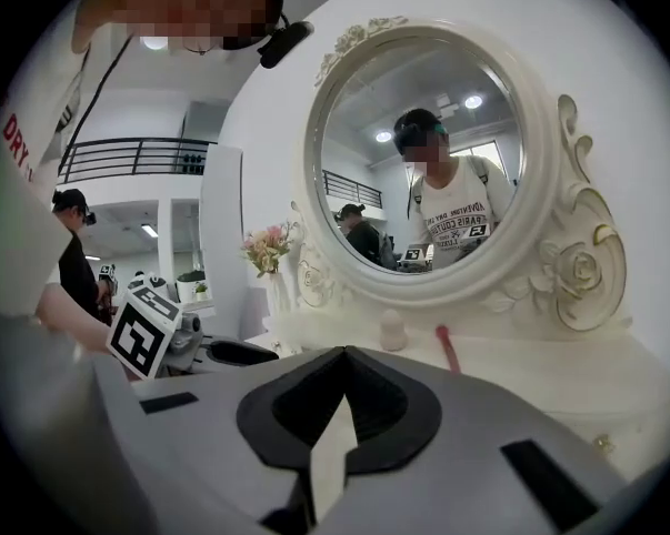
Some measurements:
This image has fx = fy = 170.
Question: Estimate depth: the point at [373, 248]. Roughly is fine. Don't use digits.
Answer: thirty-four centimetres

Question: At what distance from the camera does the point at [259, 180] appear? Roughly is fine. Don't use digits.
Answer: seventy-six centimetres

Question: How far back from the lens is the point at [396, 192]? Roughly is fine. Don't use digits.
Answer: thirty centimetres

Question: closer to camera: the point at [228, 171] or the point at [296, 364]?
Answer: the point at [296, 364]

Question: Given 74 centimetres, is the point at [372, 302] nearer the camera than that?
Answer: yes

Question: Calculate the distance from the point at [373, 248] to the point at [282, 367]. Roughly is fine. Don't use digits.
Answer: thirty centimetres

Question: Give me the range from the camera to the point at [282, 367]. Roughly is fine. Don't use digits.
Answer: eight centimetres

